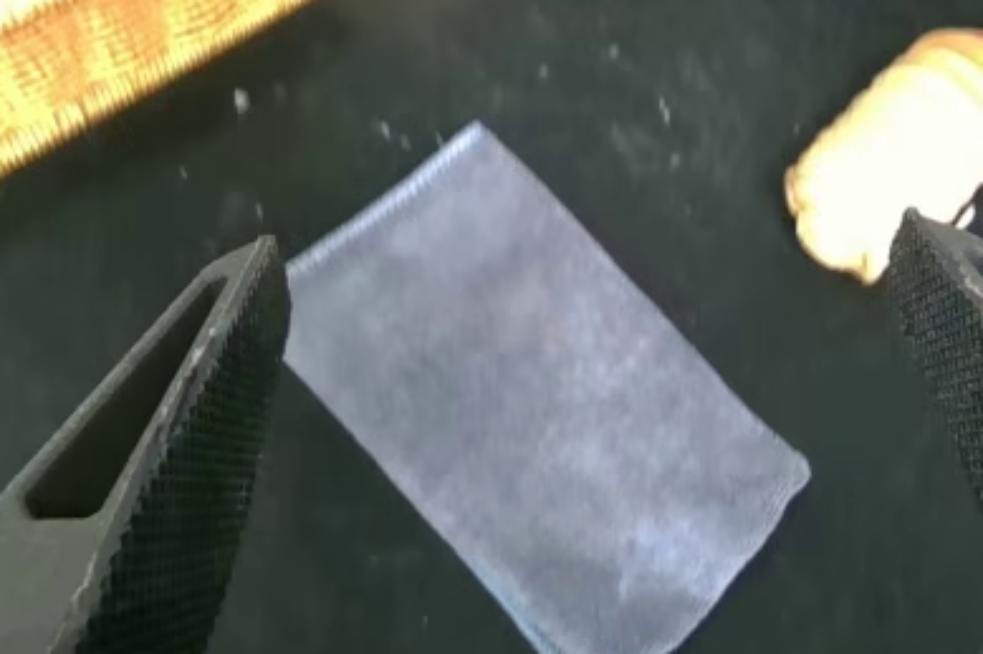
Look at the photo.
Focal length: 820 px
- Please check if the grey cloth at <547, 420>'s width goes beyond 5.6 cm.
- Yes
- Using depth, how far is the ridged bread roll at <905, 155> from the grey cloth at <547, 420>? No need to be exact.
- 19 cm or so.
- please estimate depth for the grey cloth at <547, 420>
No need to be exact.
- Approximately 28 cm.
